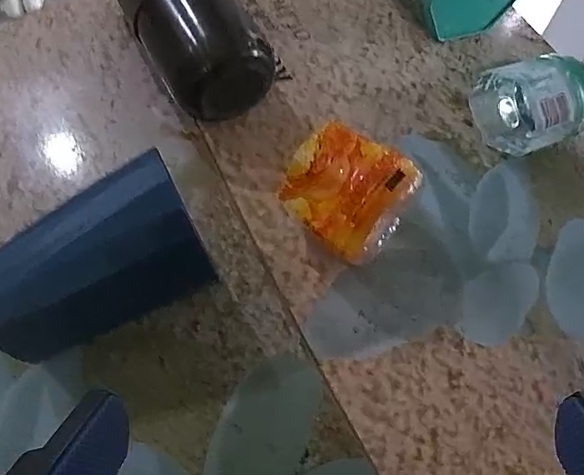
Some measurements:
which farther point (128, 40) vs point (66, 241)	point (128, 40)
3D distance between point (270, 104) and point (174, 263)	156 millimeters
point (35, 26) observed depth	364 millimeters
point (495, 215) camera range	313 millimeters
